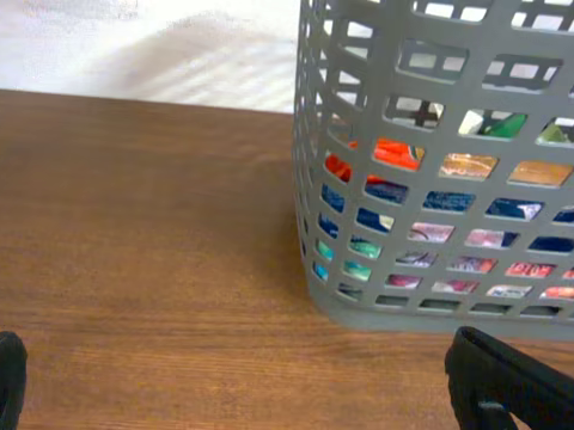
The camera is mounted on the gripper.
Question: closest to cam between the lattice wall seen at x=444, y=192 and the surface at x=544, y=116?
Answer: surface at x=544, y=116

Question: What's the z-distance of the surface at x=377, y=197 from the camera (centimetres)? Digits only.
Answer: 21.8

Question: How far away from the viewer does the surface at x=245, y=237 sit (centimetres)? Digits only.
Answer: 37.3

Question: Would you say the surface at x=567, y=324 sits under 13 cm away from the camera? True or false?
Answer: False

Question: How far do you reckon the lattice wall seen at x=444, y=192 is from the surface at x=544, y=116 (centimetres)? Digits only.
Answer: 5.7

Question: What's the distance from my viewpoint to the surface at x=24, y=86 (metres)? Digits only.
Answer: 0.560

